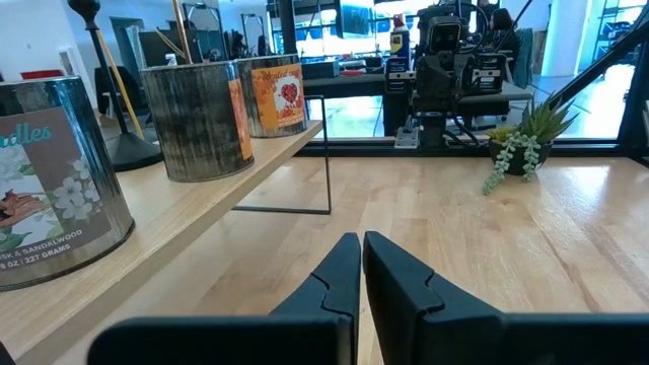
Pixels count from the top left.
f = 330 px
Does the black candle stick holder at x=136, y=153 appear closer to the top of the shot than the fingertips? Yes.
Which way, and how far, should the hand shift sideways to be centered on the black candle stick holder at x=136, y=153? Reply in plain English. To be in line with the black candle stick holder at x=136, y=153, the fingertips should slide 20 centimetres left.
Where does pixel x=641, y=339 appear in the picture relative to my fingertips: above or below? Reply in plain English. In the picture, pixel x=641, y=339 is below the fingertips.
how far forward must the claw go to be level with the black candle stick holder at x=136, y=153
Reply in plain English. For the fingertips to be even with the black candle stick holder at x=136, y=153, the arm must advance 21 centimetres.
